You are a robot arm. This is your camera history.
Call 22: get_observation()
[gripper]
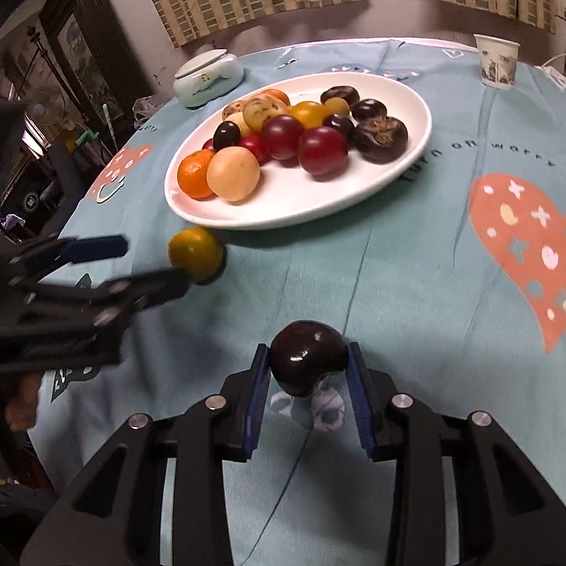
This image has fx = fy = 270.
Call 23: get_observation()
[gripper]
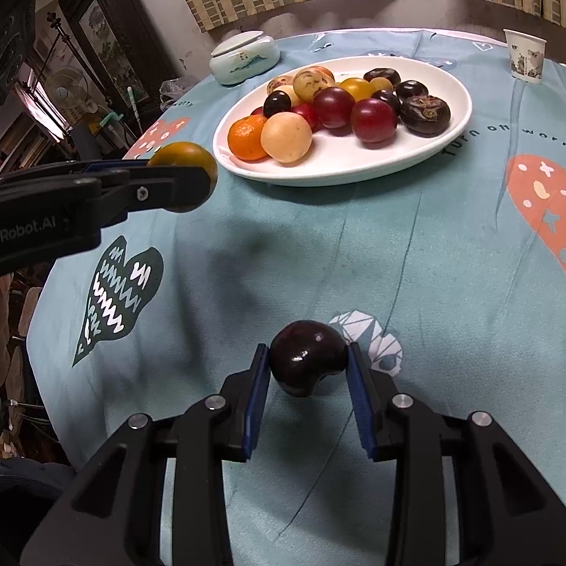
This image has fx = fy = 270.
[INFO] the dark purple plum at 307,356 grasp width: 35 mm
